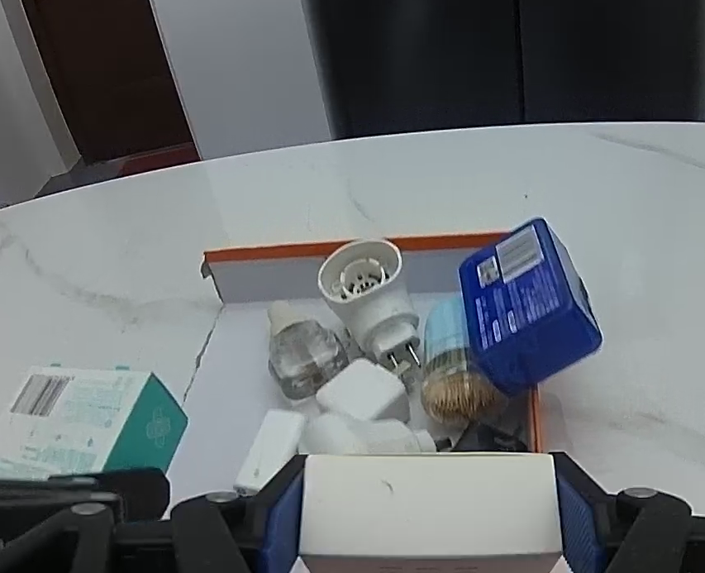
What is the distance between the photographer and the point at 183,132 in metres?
2.437

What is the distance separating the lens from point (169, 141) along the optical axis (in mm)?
2478

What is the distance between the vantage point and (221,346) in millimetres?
434

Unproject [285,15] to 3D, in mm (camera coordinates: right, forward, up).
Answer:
(-158, 1258, 591)

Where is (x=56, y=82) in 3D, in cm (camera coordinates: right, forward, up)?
(-128.4, 233.6, 87.7)

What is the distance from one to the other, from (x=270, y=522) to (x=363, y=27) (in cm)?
131.8

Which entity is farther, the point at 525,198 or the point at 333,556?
the point at 525,198

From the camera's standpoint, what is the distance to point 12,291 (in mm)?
569

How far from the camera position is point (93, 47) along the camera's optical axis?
2.217 meters

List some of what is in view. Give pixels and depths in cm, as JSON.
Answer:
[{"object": "white box", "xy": [426, 526], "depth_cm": 11.5}]

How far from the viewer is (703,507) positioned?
0.263 m

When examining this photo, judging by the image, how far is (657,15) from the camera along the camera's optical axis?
1.149 meters

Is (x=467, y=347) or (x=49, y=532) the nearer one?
(x=49, y=532)

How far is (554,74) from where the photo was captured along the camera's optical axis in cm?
128.2

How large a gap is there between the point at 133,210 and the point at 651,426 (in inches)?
21.43

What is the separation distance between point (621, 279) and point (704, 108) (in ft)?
3.785

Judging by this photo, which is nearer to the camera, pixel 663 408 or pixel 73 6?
pixel 663 408

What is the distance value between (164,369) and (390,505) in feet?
1.125
